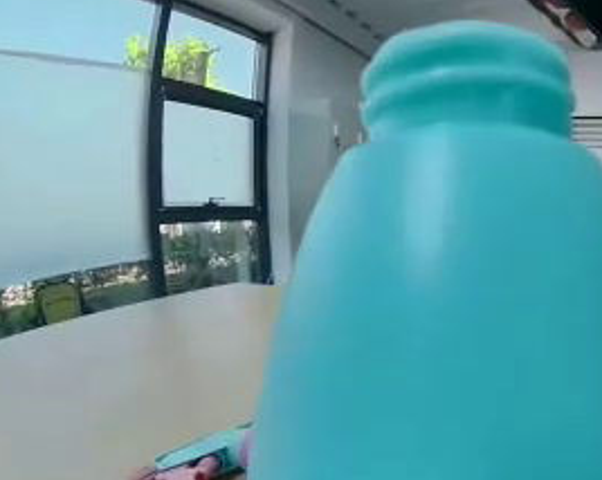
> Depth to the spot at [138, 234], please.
235.8 centimetres, roughly.
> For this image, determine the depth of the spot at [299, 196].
Somewhere near 278.4 centimetres.
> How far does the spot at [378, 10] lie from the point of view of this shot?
It's roughly 290.9 centimetres from the lens.
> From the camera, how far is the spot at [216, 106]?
269.8 centimetres or so.
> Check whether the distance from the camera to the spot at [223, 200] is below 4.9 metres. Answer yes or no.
Yes.
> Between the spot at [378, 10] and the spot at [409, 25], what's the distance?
Close to 37.2 centimetres.
